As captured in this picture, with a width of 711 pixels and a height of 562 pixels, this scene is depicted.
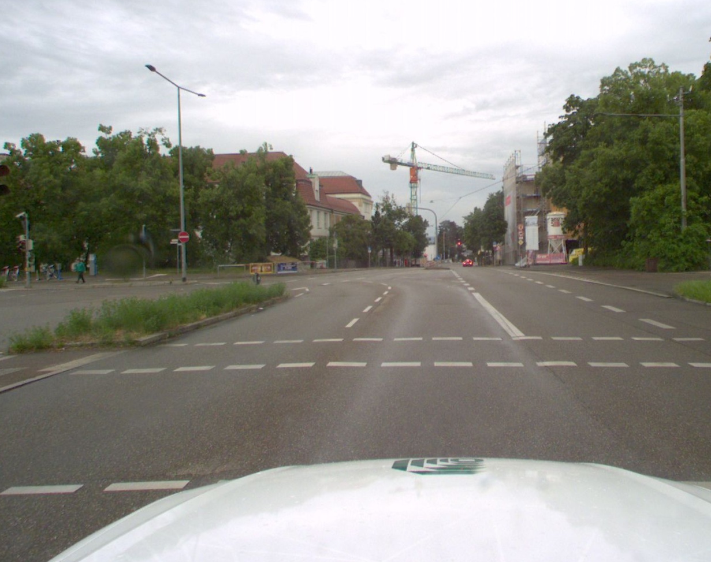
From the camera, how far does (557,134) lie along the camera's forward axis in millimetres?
42926

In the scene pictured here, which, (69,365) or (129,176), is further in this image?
(129,176)

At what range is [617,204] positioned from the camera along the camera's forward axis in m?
36.2

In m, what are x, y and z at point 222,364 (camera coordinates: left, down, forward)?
(1.74, 1.10, 8.05)

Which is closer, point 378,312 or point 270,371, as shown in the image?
point 270,371

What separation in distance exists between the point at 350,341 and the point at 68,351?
484 centimetres

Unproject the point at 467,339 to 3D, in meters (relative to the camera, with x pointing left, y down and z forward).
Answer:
(-1.95, 0.98, 9.36)

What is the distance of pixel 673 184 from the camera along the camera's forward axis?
31.5 m

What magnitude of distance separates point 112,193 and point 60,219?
498cm

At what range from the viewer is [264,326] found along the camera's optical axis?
12.5 metres

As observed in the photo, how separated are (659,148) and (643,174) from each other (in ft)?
6.19

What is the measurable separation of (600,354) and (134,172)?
52149 millimetres

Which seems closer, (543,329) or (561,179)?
(543,329)

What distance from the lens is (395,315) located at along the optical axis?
13425 mm

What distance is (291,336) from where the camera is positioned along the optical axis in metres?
10.8

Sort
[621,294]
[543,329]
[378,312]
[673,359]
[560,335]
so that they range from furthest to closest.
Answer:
[621,294], [378,312], [543,329], [560,335], [673,359]

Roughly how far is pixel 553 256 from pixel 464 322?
60.1 metres

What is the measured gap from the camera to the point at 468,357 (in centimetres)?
787

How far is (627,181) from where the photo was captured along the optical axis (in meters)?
36.9

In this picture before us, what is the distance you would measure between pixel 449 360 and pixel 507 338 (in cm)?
228

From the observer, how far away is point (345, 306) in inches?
639

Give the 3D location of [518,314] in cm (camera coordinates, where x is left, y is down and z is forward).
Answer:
(-389, 79, 1286)

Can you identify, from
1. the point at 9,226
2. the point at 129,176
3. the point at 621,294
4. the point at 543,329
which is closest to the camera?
the point at 543,329
